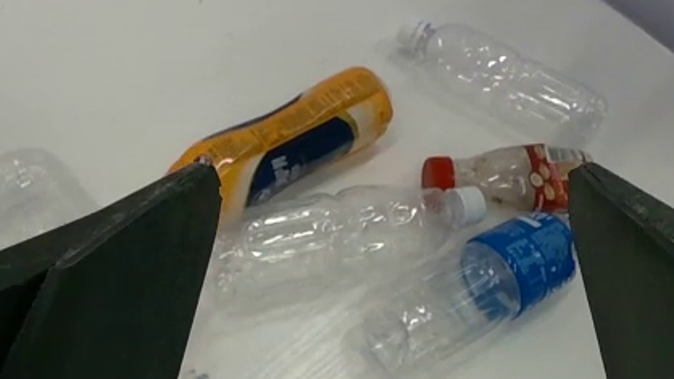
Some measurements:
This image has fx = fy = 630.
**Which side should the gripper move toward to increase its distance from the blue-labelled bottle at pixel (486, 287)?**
Left.

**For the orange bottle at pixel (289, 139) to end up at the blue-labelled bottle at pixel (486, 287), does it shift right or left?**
Right.

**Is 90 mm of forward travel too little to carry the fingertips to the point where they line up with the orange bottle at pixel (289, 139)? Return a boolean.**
True

